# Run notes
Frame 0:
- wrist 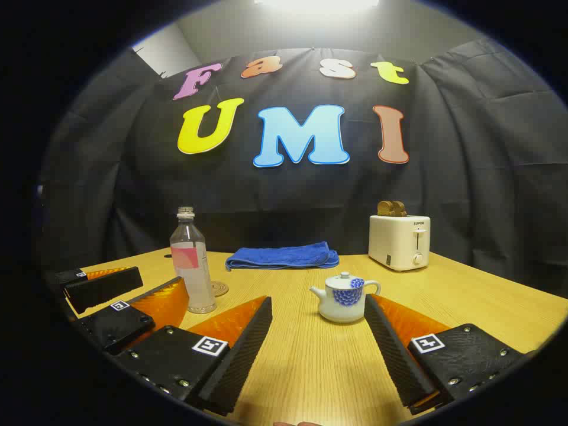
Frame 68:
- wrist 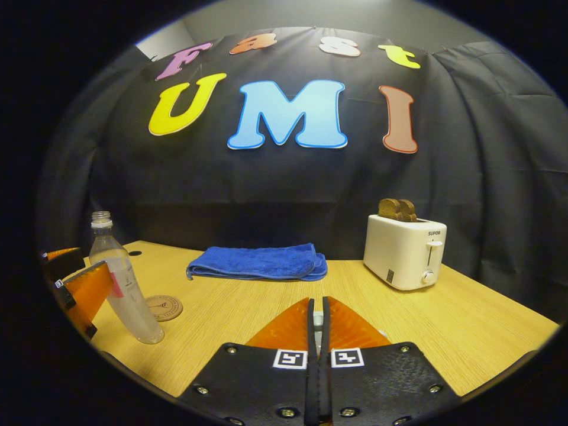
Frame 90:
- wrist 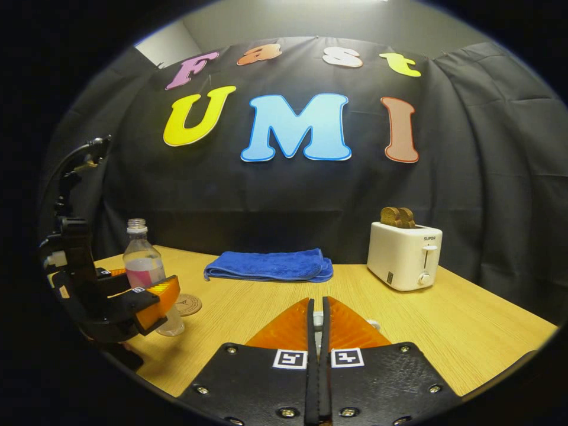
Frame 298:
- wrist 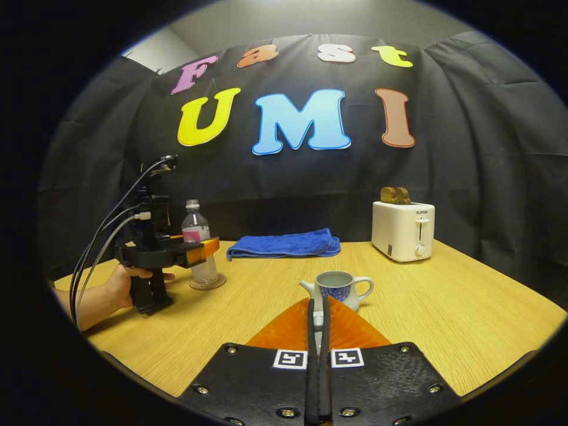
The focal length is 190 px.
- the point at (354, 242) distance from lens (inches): 24.9
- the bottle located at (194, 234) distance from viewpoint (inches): 13.9
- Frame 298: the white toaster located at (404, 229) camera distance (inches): 15.1
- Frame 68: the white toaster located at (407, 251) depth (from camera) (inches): 11.7
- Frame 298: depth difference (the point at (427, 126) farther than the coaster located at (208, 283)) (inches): 6.3
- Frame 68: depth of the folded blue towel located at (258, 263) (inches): 17.5
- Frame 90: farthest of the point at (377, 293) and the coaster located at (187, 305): point at (377, 293)
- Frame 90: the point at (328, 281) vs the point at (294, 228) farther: point at (294, 228)
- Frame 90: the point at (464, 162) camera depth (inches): 17.1
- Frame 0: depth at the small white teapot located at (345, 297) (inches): 9.1
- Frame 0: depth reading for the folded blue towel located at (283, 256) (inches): 22.2
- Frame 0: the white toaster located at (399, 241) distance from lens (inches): 16.2
